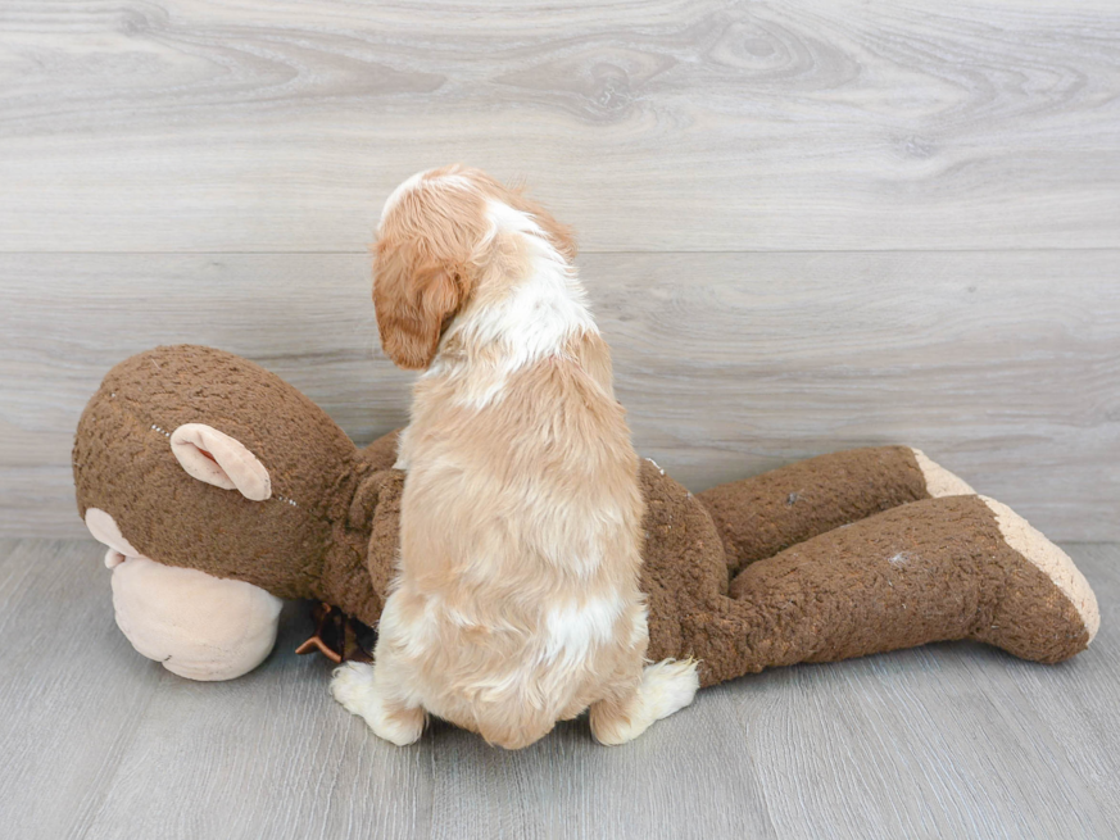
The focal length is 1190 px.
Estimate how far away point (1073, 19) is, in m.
0.64
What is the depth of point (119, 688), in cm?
62.0
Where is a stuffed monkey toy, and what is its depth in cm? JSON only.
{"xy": [712, 561], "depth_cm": 62.1}
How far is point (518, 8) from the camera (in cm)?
62.6
